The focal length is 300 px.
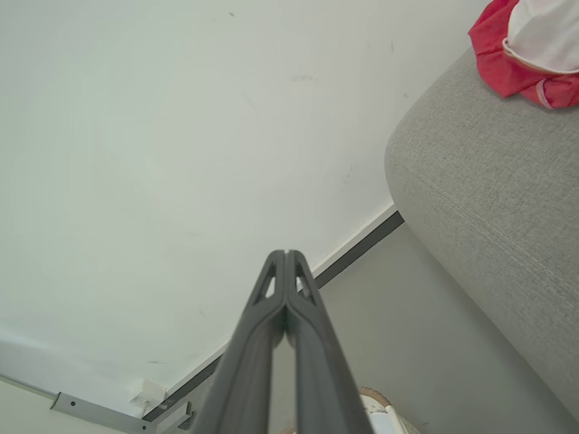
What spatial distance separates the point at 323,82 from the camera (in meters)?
0.594

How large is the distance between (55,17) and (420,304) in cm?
84.8

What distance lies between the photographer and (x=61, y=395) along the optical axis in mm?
739

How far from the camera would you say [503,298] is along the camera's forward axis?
0.222 m

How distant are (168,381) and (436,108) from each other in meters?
1.109

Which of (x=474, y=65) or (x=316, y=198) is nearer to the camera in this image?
(x=474, y=65)

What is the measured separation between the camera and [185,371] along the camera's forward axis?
0.952 m

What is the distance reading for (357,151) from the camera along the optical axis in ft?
2.191

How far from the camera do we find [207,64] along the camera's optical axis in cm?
55.8

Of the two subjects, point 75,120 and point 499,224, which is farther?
point 75,120

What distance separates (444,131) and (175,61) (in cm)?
48.1

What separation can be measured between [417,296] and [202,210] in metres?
0.515

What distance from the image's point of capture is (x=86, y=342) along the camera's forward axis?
0.845m

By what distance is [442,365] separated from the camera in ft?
1.583

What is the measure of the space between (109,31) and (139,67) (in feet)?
0.226

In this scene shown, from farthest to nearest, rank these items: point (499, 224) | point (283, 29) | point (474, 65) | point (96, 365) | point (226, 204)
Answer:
point (96, 365) → point (226, 204) → point (283, 29) → point (474, 65) → point (499, 224)

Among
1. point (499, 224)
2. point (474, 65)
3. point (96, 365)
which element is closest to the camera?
point (499, 224)

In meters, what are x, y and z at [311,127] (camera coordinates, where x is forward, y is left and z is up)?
(0.631, -0.046, 0.187)

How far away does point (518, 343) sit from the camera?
8.93 inches

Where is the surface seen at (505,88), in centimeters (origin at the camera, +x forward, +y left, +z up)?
(25.2, -18.4, 11.0)

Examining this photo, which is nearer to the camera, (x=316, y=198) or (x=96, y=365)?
(x=316, y=198)

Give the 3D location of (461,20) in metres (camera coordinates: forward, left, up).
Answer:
(0.566, -0.325, 0.374)

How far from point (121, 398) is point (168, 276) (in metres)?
0.613
